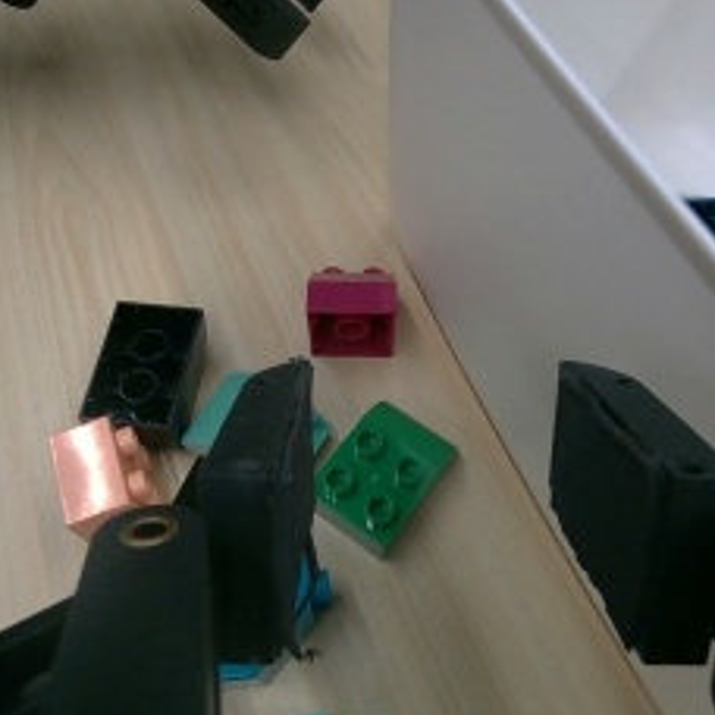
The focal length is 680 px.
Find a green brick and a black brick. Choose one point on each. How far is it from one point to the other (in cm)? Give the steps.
Green brick: pixel (384, 471), depth ≈ 22.0 cm
Black brick: pixel (142, 362), depth ≈ 23.8 cm
Gap in the image plane ≈ 9.1 cm
Depth gap = 23.8 - 22.0 = 1.8 cm
Straight-line distance = sqrt(gap in the image plane^2 + depth gap^2) = sqrt(9.1^2 + 1.8^2) = 9.3 cm
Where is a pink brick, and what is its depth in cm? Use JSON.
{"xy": [95, 475], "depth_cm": 20.5}
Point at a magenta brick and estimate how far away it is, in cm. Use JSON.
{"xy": [349, 312], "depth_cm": 23.6}
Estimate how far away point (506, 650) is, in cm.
21.3
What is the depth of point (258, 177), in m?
0.307
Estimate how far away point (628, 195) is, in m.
0.117
